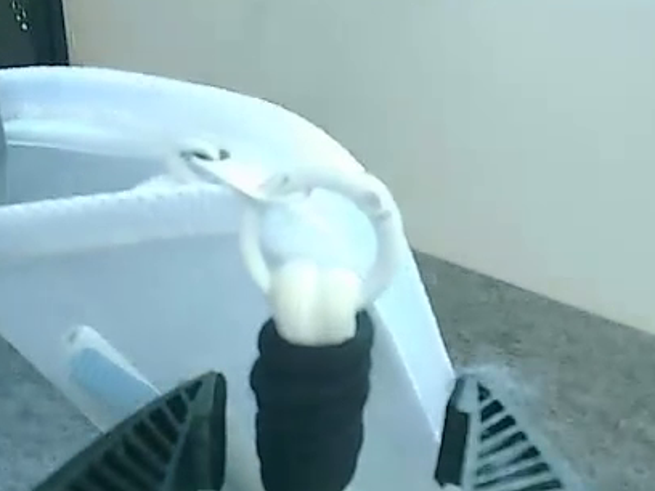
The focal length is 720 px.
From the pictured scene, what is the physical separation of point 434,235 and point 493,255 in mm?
44

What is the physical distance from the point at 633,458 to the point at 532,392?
2.20 inches

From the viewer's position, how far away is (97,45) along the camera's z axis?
661 millimetres

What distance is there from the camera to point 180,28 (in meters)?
0.588

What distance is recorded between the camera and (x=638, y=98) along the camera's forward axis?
403 mm

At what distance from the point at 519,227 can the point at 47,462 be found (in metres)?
0.313

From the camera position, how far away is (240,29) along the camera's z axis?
1.810 ft

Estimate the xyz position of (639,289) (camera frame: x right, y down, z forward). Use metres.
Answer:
(0.184, 0.026, 0.440)

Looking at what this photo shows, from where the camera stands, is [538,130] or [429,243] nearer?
[538,130]

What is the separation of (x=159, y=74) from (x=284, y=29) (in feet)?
0.494

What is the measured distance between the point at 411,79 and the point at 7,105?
14.36 inches

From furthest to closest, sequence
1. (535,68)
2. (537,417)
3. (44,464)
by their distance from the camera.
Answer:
(535,68) → (537,417) → (44,464)

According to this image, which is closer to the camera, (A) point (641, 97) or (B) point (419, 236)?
(A) point (641, 97)

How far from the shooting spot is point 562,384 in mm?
388

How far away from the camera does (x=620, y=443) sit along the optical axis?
0.352m

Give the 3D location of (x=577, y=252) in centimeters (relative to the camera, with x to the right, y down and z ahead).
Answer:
(15.3, 0.5, 45.6)

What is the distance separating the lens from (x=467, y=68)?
45.4 cm

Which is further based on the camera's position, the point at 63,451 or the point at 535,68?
the point at 535,68

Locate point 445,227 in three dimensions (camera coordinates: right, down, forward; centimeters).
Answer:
(8.1, -1.3, 50.5)

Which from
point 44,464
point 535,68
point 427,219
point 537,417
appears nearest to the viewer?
point 44,464

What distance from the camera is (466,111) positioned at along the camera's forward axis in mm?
465

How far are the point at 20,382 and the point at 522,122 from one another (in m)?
0.320

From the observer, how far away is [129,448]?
101mm
